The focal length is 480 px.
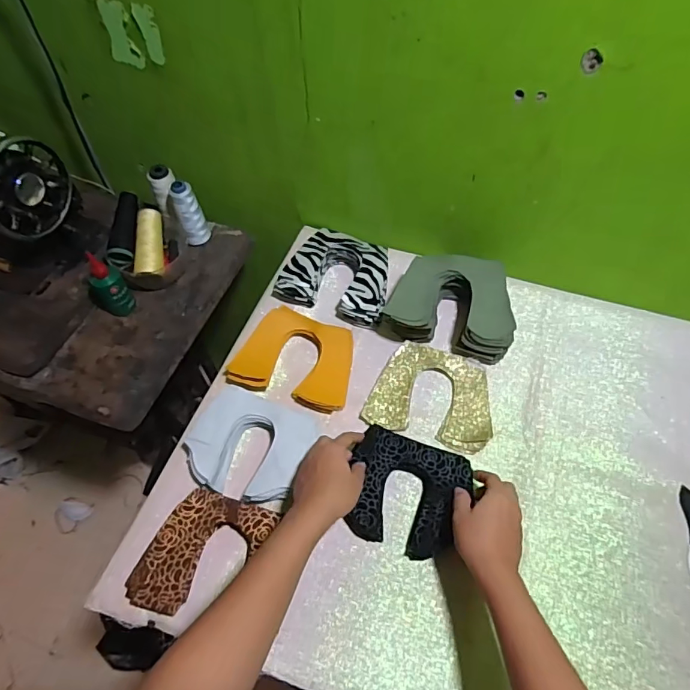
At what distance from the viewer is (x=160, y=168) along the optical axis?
0.778 metres

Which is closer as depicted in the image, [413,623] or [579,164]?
[413,623]

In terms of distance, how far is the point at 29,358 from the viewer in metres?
0.723

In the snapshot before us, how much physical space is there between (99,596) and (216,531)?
13.5 centimetres

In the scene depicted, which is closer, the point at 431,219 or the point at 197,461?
the point at 197,461

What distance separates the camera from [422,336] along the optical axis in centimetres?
69.2

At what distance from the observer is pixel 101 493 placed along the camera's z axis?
4.659 ft

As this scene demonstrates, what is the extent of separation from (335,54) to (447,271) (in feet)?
1.037

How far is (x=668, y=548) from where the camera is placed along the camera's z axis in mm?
551

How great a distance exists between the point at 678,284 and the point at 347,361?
48.2 centimetres

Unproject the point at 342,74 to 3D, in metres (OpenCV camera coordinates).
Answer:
(-0.003, -0.345, 0.608)

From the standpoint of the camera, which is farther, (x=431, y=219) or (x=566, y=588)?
(x=431, y=219)

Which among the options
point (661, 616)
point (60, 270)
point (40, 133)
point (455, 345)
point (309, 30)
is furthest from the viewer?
point (40, 133)

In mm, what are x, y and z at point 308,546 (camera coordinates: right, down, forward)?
(-33, 183, 442)

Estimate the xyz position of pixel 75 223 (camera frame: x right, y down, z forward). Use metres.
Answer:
(-0.456, -0.206, 0.821)

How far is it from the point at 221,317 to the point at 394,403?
23.68 inches

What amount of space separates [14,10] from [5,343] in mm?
487

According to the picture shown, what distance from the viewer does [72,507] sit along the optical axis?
134.7cm

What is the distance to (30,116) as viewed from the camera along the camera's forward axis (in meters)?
0.890

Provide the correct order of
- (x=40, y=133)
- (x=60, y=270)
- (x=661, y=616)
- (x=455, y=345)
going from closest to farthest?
(x=661, y=616), (x=455, y=345), (x=60, y=270), (x=40, y=133)

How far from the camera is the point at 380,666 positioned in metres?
0.505

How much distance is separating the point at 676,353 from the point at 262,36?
71.4 cm

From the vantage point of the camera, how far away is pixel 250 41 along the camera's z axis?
2.075ft
